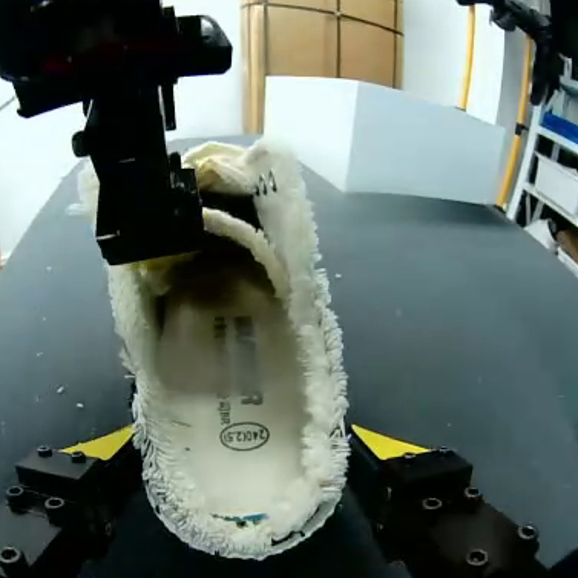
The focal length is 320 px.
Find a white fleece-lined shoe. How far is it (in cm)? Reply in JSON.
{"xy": [230, 333], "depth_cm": 14.2}
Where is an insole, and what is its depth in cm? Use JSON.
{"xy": [230, 368], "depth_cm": 12.9}
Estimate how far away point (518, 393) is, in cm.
14.3
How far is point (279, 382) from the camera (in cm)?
12.3
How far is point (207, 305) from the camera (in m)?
0.146
